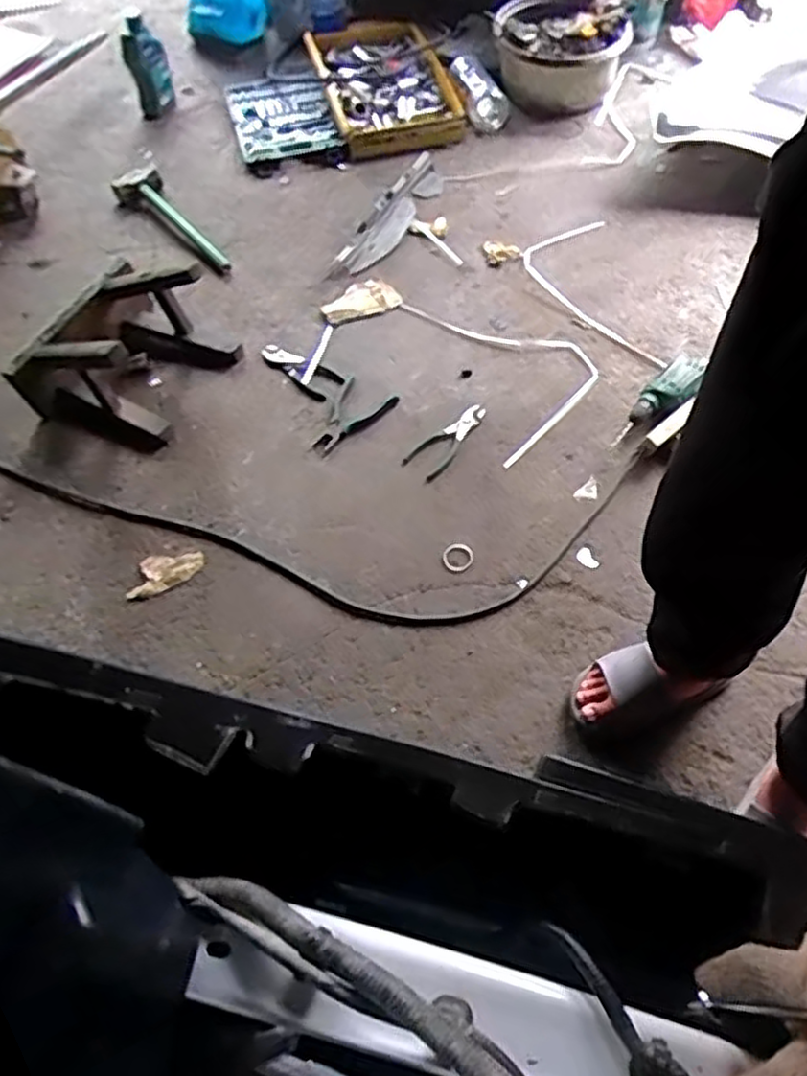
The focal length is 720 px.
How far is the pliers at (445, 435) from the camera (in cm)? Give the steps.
Edges: (402, 464), (484, 408)
Physical size across the line of sight ≈ 19.2 cm
Size in the image = √((484 − 402)² + (464 − 408)²) = 99 px
Depth = focal length × physical size / size in the image = 720 × 19.2 / 99 = 139.6 cm
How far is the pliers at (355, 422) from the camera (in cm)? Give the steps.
Edges: (320, 455), (396, 394)
Physical size across the line of sight ≈ 19.5 cm
Size in the image = √((396 − 320)² + (455 − 394)²) = 97 px
Depth = focal length × physical size / size in the image = 720 × 19.5 / 97 = 144.7 cm
